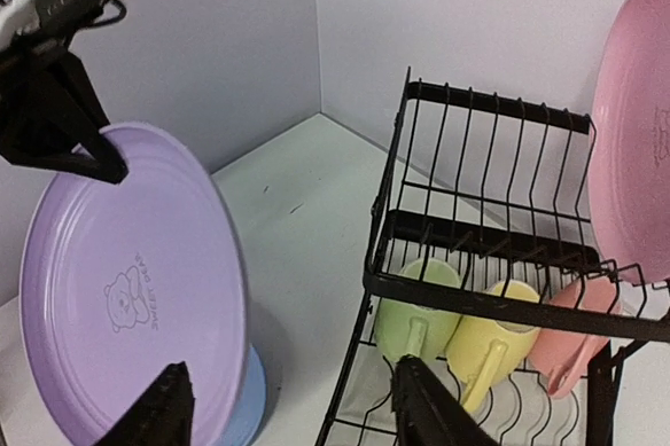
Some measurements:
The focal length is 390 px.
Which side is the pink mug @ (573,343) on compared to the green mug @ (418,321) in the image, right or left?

right

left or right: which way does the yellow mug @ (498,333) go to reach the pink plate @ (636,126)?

right

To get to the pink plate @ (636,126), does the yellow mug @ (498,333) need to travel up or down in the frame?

up

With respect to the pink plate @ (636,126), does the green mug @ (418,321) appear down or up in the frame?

down

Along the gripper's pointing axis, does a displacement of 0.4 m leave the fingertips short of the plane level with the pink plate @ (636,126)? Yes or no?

no

